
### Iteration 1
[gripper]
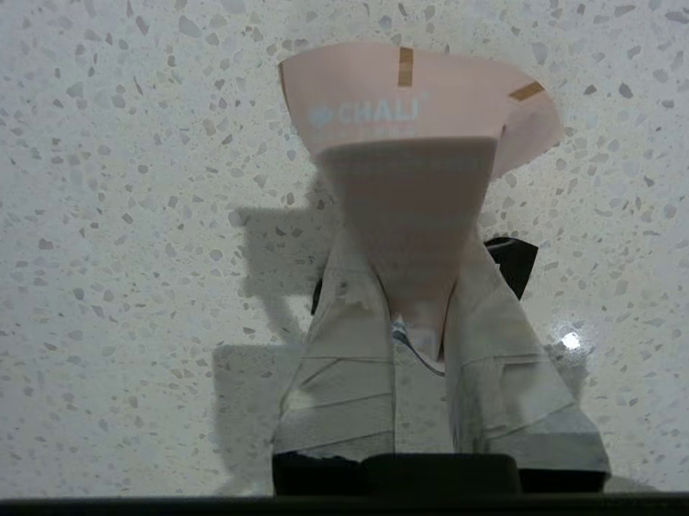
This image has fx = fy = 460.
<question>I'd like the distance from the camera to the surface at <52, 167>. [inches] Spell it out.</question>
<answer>five inches</answer>

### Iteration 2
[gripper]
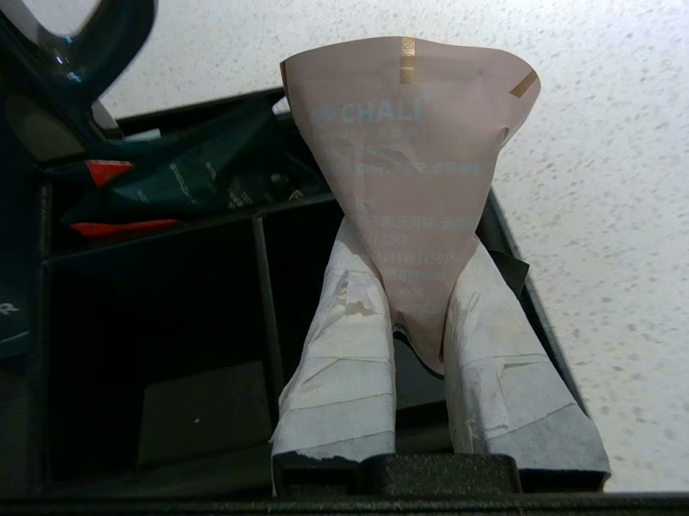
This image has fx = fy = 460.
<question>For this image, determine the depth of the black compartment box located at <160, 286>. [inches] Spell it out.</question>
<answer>seven inches</answer>
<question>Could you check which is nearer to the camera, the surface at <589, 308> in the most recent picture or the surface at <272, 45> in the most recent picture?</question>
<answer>the surface at <589, 308> in the most recent picture</answer>
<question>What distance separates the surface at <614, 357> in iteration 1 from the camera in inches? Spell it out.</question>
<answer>five inches</answer>
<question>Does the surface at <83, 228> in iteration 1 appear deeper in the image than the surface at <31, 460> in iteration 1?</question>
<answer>no</answer>
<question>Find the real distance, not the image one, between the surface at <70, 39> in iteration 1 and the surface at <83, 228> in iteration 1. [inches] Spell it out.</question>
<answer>two inches</answer>
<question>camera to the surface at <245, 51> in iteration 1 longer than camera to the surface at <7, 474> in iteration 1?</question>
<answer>no</answer>
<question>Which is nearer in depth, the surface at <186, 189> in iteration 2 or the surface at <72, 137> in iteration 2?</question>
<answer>the surface at <186, 189> in iteration 2</answer>
